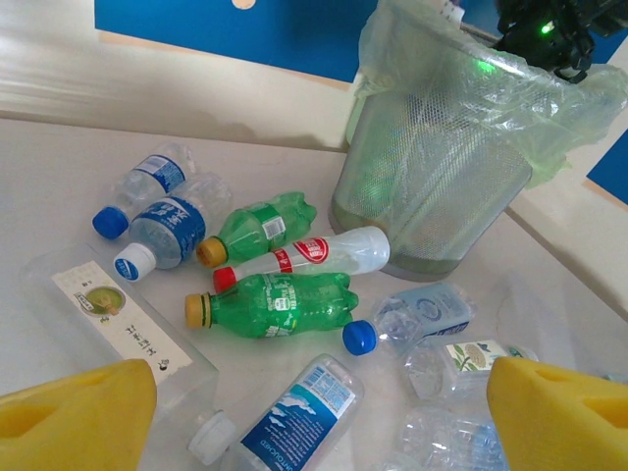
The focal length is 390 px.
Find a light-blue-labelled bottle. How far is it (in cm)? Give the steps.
Position in the image: (169, 230)
Edge pixels: (150, 206), (194, 250)
Span in pixels = √((194 − 150)² + (250 − 206)²) = 62 px
Actual span ≈ 6.0 cm
Distance = focal length × actual span ÷ span in pixels = 390 × 6.0 ÷ 62 = 37.7 cm
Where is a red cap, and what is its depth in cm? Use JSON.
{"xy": [226, 280], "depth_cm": 38.0}
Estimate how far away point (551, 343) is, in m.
0.511
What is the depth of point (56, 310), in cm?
28.3
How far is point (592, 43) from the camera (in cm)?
34.2
